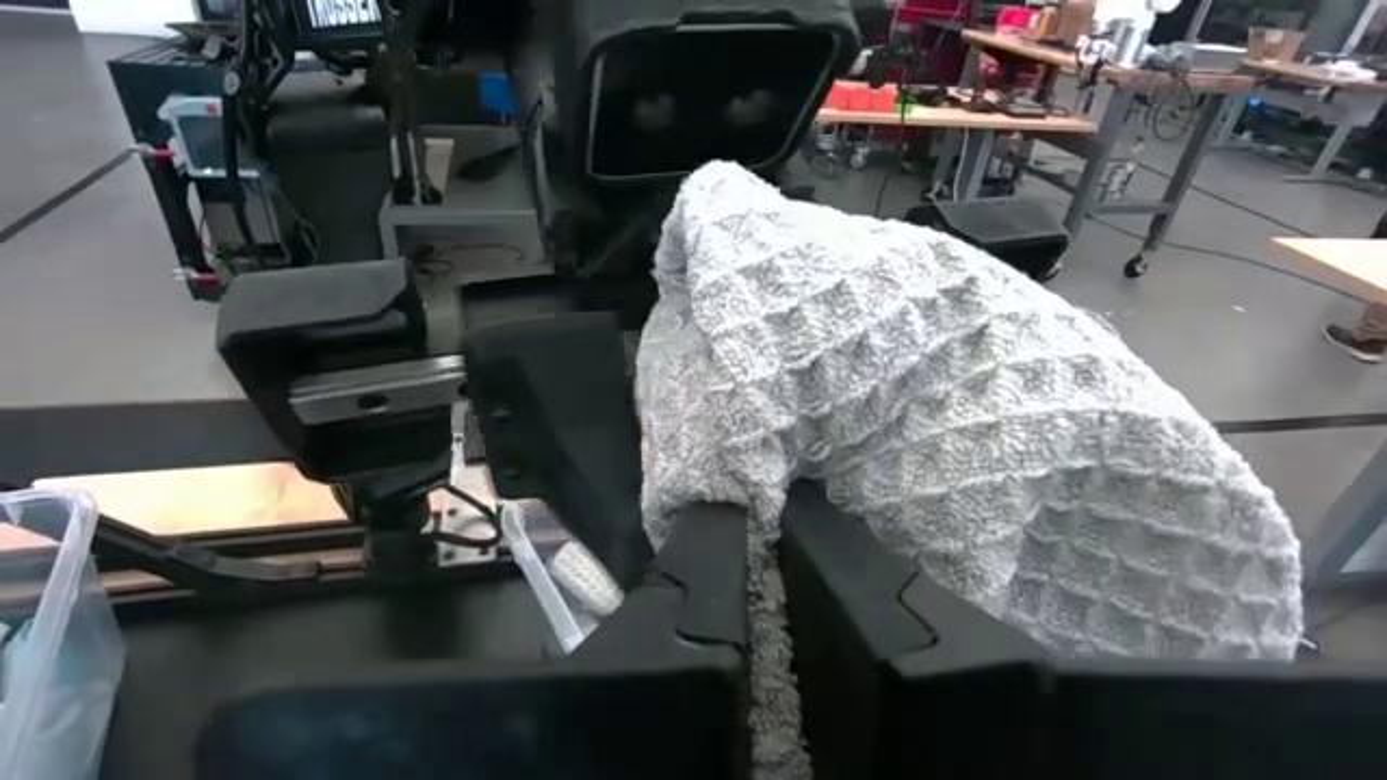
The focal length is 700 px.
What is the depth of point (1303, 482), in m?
2.443
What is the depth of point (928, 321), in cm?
9.9
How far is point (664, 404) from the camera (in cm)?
10.1
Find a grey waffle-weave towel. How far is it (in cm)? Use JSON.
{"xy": [859, 360], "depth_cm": 9.6}
